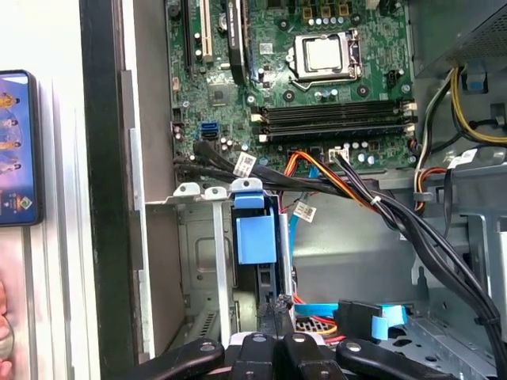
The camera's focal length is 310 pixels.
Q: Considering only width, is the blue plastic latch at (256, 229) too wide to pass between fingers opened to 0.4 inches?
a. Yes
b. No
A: a.
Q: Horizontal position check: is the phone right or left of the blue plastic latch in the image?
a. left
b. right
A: a.
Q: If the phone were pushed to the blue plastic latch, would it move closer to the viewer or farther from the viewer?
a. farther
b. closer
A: b.
